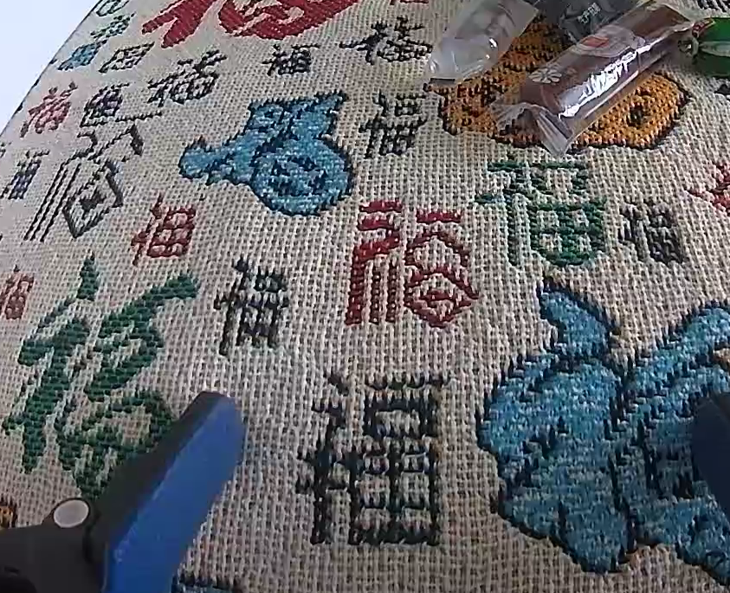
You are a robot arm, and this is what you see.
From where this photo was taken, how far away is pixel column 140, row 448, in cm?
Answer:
12.1 cm
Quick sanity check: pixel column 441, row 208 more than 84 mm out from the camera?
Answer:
Yes
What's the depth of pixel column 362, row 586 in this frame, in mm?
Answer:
98 mm
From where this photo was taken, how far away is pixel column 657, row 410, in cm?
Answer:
10.5 cm
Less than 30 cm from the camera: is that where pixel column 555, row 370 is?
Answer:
Yes
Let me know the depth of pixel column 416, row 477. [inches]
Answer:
4.3 in
